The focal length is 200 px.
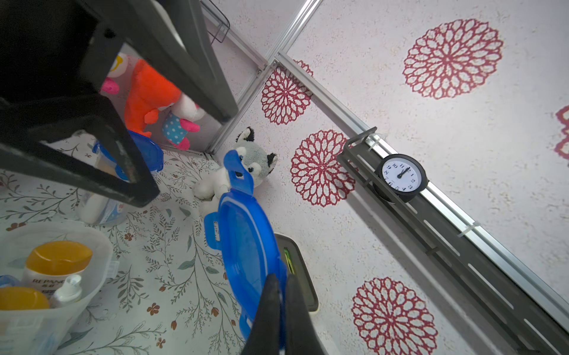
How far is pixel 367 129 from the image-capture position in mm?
490

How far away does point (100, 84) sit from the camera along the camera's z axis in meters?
0.118

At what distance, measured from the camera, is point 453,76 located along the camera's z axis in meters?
0.435

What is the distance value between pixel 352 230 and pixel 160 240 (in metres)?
0.447

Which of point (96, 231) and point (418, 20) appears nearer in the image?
point (96, 231)

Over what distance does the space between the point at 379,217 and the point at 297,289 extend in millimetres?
476

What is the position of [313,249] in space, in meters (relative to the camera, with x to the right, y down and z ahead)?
(0.089, 0.203, 0.570)

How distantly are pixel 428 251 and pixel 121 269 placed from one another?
1.702 ft

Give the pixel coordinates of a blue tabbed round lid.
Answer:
[243,243]

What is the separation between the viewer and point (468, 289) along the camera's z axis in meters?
0.338

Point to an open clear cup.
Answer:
[92,246]

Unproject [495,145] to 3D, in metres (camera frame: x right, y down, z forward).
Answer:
(0.420, -0.052, 0.390)

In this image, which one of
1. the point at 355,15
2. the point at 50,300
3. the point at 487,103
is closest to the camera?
the point at 50,300

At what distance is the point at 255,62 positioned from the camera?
65.2cm

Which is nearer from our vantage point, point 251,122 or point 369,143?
point 369,143

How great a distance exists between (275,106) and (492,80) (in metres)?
0.536

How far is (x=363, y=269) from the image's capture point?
0.500 m

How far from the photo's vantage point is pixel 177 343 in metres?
0.302

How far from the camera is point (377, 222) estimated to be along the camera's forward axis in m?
0.493
